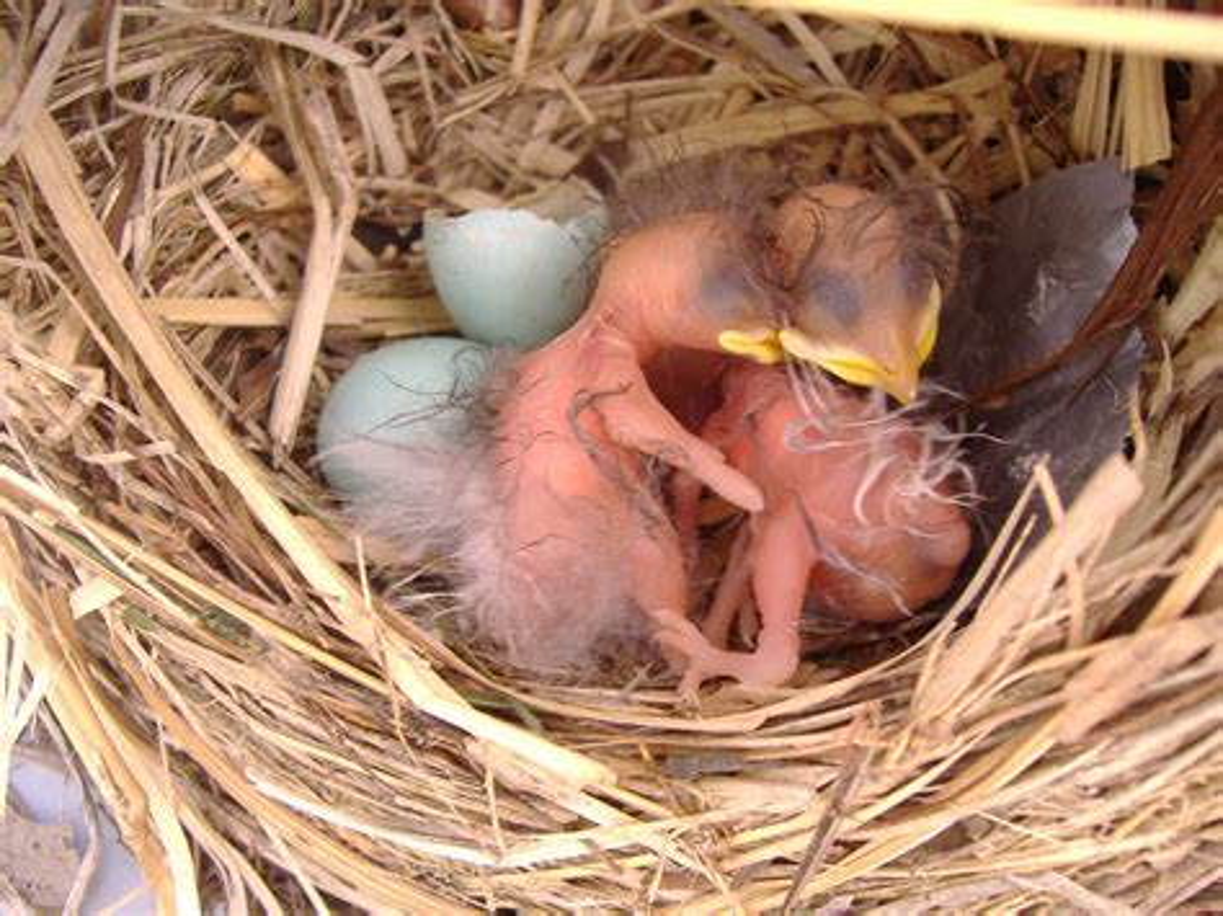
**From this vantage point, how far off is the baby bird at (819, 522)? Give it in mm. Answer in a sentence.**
It's roughly 279 mm from the lens.

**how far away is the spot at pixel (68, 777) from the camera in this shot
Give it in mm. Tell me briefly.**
Estimated at 308 mm.

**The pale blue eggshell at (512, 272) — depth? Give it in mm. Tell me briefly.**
300 mm.

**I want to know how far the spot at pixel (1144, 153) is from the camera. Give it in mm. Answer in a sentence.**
The spot at pixel (1144, 153) sits about 278 mm away.

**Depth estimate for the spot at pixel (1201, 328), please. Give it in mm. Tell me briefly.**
Maybe 271 mm.

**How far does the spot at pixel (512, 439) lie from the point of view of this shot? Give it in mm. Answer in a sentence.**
The depth is 285 mm.

